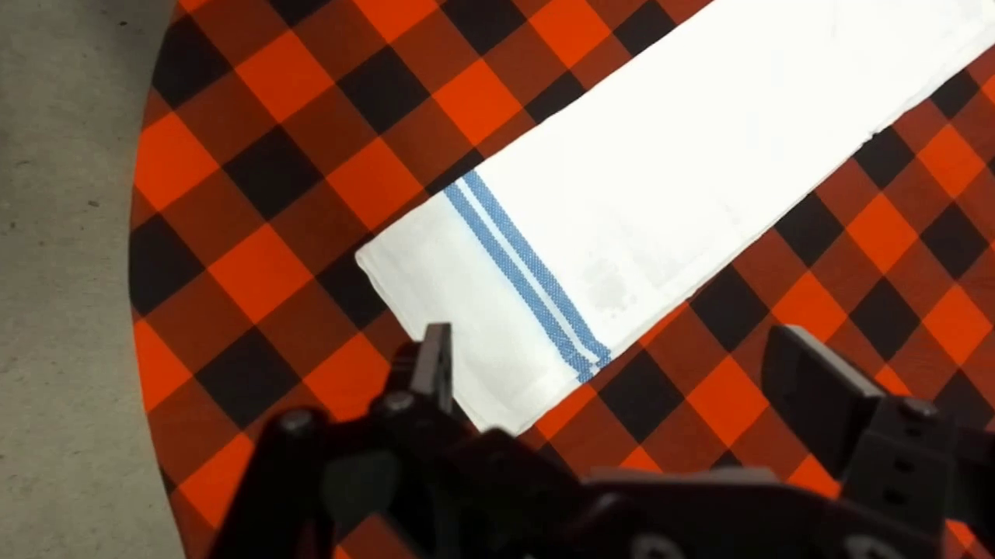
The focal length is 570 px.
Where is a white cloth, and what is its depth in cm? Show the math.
Pixel: (684, 186)
Edges: (625, 65), (755, 241)
Apparent span = sqrt((755 - 625)^2 + (241 - 65)^2) = 219 px
Real span ≈ 13.9 cm
Depth = focal length * real span / apparent span = 570 * 13.9 / 219 = 36.2 cm
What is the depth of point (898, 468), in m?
0.091
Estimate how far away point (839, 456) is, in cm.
12.9
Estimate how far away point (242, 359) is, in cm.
31.0
